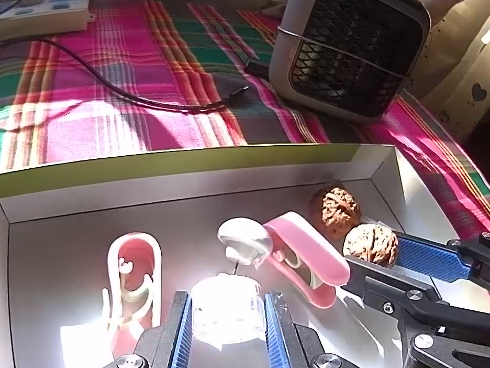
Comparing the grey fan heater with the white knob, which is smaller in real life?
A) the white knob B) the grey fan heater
A
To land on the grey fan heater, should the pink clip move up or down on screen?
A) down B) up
B
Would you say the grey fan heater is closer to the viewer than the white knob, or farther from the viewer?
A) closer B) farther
B
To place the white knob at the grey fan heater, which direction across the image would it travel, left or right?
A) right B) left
A
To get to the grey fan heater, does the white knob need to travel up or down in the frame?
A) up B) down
A
